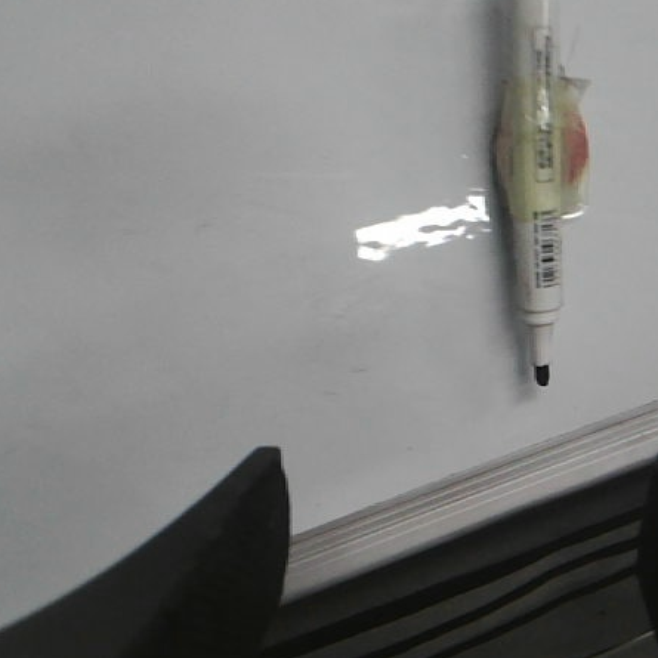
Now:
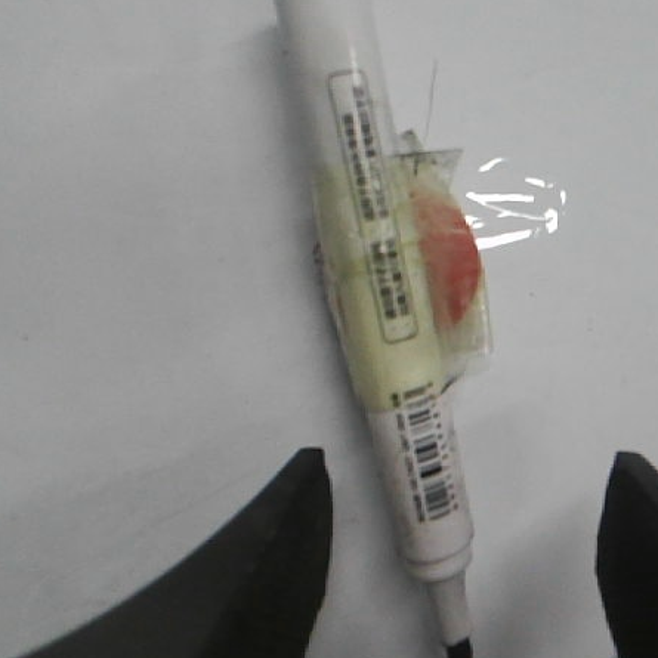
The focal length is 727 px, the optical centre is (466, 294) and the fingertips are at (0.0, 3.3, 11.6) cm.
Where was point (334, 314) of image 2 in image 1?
[503, 168]
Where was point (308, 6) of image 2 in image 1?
out of view
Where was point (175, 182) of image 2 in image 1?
[418, 79]
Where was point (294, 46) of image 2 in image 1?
[516, 9]
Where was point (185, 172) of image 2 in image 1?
[425, 74]
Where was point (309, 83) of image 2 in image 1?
[521, 31]
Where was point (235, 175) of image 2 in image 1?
[453, 80]
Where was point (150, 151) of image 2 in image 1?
[407, 59]
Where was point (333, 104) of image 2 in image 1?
[532, 44]
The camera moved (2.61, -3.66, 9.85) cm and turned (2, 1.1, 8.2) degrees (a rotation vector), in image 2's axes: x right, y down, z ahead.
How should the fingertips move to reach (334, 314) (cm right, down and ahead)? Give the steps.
Same point in image 1: (503, 168)
Lens distortion: small
With the camera's turn undone = (503, 168) rotated by (-2, -1.1, -8.2) degrees = (472, 191)
Shift in x = 472 - 334 = 138 px
Pixels from centre = 472 - 466 = 6 px
Depth = (focal length · move right - pixels from centre · move ahead) / shift = (727 · 2.61 - 6 · 9.85) / 138 = (1897.47 - 59.1) / 138 = 1838.37 / 138 = 13.3 cm
Right of the camera = (x - centre x) · depth / focal length = (334 - 466) · 13.3 / 727 = -2.4 cm
Down from the camera = (y - centre y) · depth / focal length = (314 - 294) · 13.3 / 727 = 0.4 cm
From the fingertips = (right, down, depth) - fingertips = (-2.4, 0.4, 13.3) - (0.0, 3.3, 11.6) = (-2.4, -2.9, 1.7) cm
Between the fingers? no
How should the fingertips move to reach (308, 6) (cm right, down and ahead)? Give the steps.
Same point in image 1: out of view, so can't triangulate
Depth by eye ≈ 11.3 cm
Right of the camera = (x - centre x) · depth / focal length = (308 - 466) · 11.3 / 727 = -2.5 cm
Down from the camera = (y - centre y) · depth / focal length = (6 - 294) · 11.3 / 727 = -4.5 cm
From the fingertips = (right, down, depth) - fingertips = (-2.5, -4.5, 11.3) - (0.0, 3.3, 11.6) = (-2.5, -7.8, -0.3) cm
Between the fingers? no
